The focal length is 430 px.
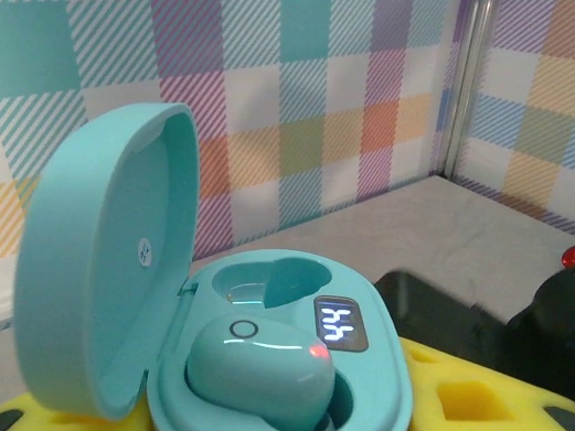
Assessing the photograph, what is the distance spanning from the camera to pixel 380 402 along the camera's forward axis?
6.1cm

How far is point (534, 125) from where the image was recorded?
0.780 meters

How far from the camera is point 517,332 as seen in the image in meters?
0.231

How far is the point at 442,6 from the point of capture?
0.742 meters

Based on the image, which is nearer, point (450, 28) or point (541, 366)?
point (541, 366)

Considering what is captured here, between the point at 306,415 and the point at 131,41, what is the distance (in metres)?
0.499

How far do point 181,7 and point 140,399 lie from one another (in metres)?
0.509

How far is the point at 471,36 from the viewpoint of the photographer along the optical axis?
2.610ft

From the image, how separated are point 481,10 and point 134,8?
24.39 inches

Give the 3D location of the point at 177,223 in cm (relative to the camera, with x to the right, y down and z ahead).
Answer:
(-2.4, 0.2, 9.4)

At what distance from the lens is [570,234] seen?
2.333 ft

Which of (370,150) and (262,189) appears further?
(370,150)

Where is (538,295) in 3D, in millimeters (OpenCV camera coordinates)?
(129, 41, 225)

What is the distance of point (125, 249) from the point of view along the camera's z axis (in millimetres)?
76

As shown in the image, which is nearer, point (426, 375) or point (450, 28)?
point (426, 375)

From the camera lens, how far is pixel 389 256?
642 mm

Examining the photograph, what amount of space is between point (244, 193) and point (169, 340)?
1.917 ft

